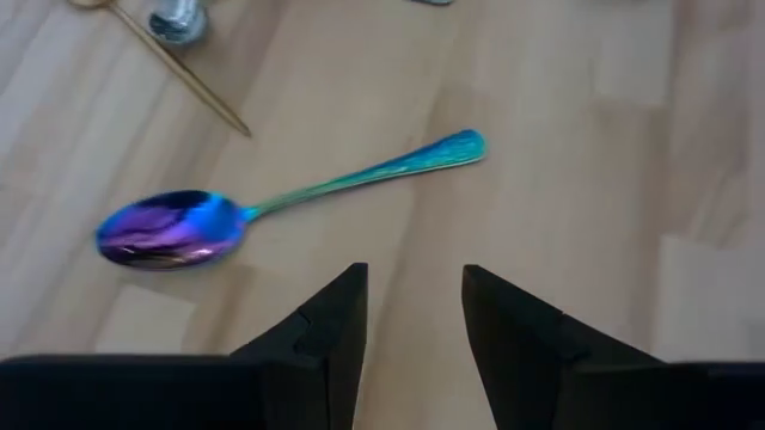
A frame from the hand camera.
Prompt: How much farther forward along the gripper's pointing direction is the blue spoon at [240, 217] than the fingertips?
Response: Looks like 3.6 in.

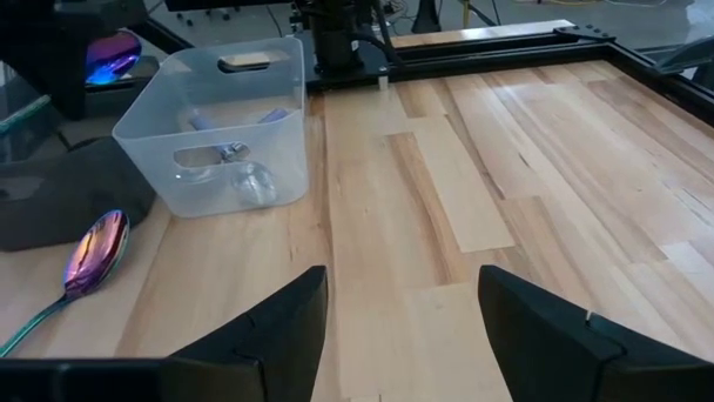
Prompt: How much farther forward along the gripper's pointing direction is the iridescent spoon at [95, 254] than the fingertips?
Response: Looks like 5.9 in.

